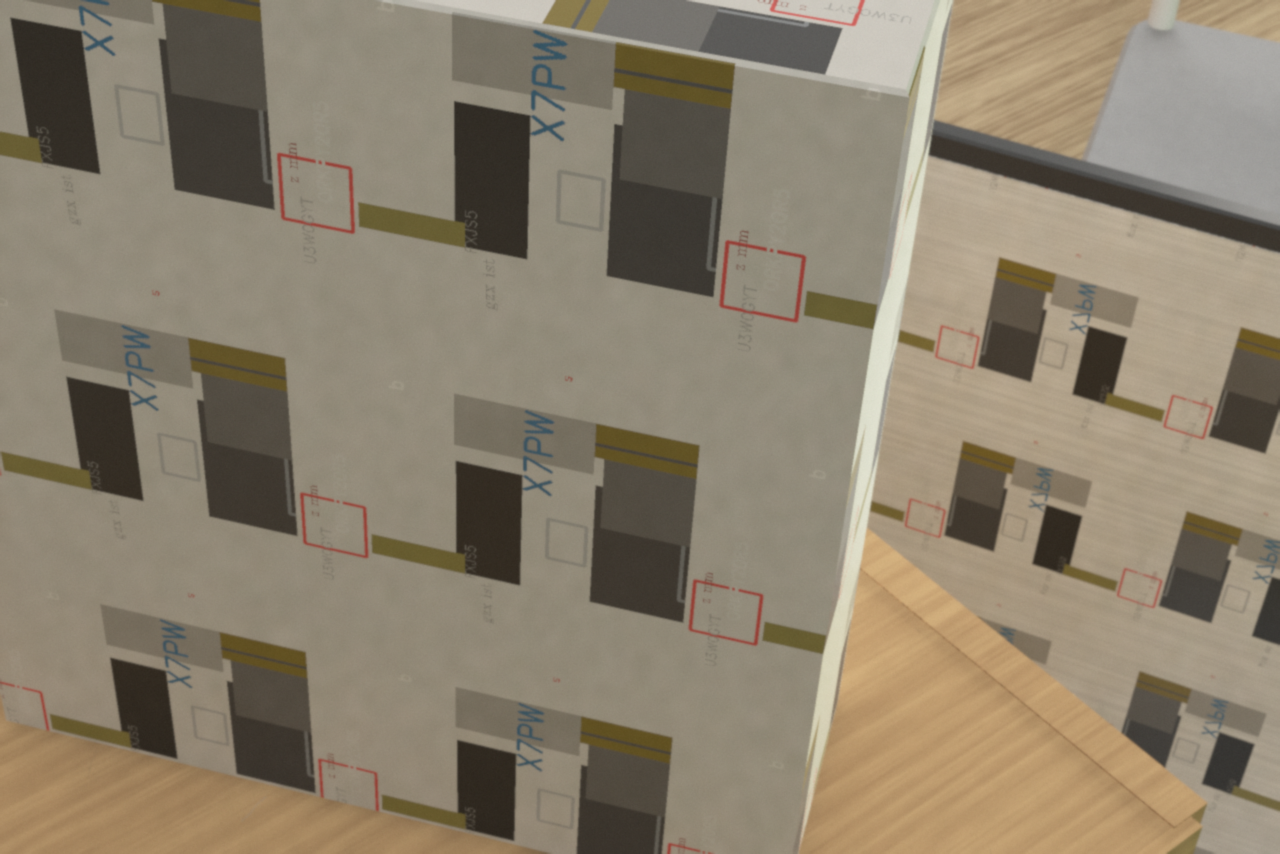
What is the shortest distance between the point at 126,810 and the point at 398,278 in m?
0.16

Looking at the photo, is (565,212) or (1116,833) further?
(1116,833)

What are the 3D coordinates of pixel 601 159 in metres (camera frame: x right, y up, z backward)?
(-0.006, 0.043, -0.353)

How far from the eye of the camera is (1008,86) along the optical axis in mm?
3110

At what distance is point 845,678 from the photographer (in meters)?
0.52

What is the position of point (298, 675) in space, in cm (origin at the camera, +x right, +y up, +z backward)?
(-7.1, -5.2, -45.5)

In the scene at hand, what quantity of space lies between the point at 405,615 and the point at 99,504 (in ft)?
0.21

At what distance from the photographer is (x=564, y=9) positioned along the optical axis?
34.4 centimetres

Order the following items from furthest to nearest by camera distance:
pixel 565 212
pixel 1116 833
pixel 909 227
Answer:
pixel 1116 833 → pixel 909 227 → pixel 565 212

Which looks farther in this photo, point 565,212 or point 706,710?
point 706,710

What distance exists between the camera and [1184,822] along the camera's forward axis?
1.602 feet

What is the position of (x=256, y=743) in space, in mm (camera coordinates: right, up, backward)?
(-83, -69, -474)

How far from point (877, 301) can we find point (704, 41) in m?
0.05

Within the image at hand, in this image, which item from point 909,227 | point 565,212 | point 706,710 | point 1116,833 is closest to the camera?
point 565,212

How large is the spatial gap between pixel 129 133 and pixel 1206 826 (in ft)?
1.90

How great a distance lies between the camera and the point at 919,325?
739 millimetres

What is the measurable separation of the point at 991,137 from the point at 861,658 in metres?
0.23

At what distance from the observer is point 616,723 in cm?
43.9

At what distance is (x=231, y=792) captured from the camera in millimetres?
481

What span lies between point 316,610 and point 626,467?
0.08 metres

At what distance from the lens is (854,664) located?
1.705 feet

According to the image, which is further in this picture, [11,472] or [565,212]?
[11,472]

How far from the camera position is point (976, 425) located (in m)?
0.76
